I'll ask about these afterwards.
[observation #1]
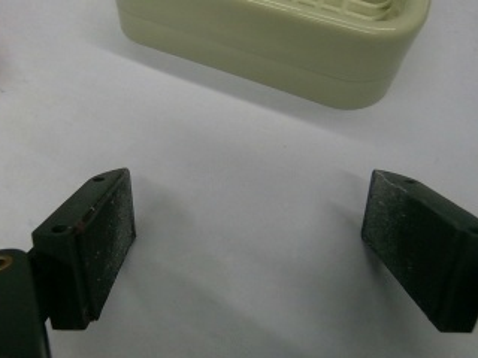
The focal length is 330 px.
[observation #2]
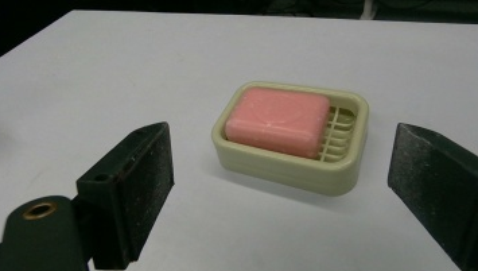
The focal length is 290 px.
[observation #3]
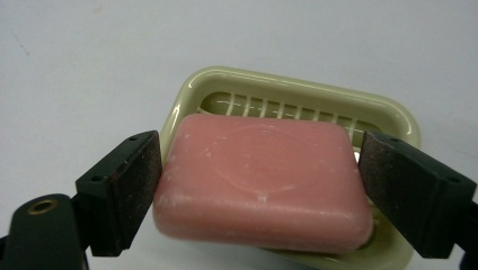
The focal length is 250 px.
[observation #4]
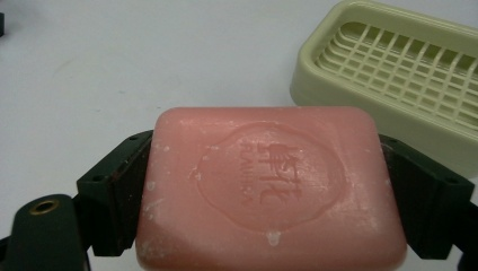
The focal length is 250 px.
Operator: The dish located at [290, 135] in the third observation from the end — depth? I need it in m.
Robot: 0.218 m
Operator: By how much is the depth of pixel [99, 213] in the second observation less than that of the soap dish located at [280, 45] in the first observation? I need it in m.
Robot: 0.048 m
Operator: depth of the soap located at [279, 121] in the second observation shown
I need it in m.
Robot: 0.225 m
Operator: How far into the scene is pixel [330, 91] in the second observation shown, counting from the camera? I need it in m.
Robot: 0.251 m
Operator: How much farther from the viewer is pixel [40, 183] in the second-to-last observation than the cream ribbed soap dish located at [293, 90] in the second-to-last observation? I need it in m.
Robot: 0.032 m
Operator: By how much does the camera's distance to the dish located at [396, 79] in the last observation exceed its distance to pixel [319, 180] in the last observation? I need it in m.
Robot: 0.086 m
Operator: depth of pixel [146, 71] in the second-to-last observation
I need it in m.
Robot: 0.185 m
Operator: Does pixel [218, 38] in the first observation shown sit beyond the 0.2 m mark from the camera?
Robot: No
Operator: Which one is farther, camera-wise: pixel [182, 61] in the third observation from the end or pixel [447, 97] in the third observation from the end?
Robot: Pixel [182, 61] in the third observation from the end
